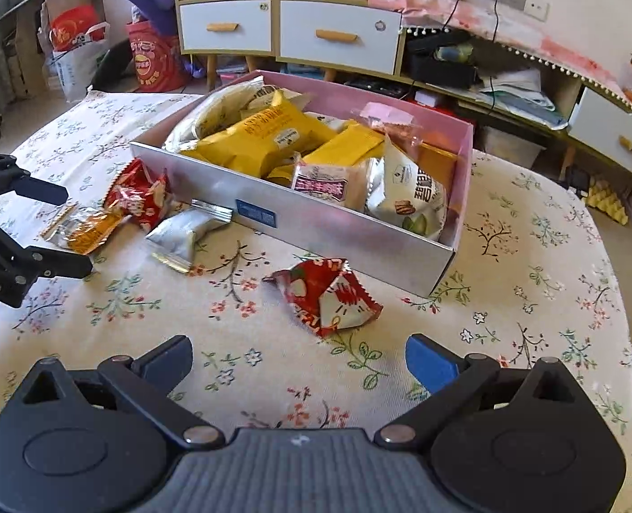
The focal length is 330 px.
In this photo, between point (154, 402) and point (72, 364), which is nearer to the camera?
point (154, 402)

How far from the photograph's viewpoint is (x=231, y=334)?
0.584 feet

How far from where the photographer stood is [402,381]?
0.544 ft

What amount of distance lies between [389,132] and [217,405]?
0.729 ft

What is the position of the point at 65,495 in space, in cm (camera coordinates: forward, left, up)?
(3.0, 3.8, -3.7)

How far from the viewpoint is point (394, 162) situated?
20.3 centimetres

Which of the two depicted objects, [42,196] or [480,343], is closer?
[480,343]

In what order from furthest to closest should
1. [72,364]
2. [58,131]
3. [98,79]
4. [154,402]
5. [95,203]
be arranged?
[98,79]
[58,131]
[95,203]
[72,364]
[154,402]

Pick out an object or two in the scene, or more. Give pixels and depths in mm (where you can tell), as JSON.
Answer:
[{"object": "crumpled red-and-white wrapper", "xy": [328, 296], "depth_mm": 166}, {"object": "pink box", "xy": [458, 170]}, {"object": "floral tabletop", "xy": [525, 278], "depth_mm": 220}]

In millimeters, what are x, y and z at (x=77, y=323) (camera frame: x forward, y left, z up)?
(172, 154, -43)

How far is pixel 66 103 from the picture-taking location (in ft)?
4.07

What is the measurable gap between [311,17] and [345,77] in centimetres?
23.3

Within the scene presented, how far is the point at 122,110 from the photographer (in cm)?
38.4

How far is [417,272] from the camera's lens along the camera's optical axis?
19.2 cm

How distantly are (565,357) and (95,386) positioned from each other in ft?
0.84

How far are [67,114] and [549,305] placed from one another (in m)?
0.67

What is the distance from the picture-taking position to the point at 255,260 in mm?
214

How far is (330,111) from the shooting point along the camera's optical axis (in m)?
0.34
